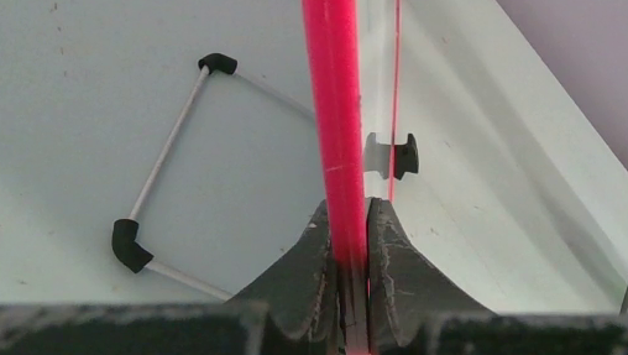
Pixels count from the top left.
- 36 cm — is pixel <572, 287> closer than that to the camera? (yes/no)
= no
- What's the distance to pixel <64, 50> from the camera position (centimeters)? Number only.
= 29.6
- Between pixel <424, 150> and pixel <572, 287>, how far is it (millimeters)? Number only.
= 192
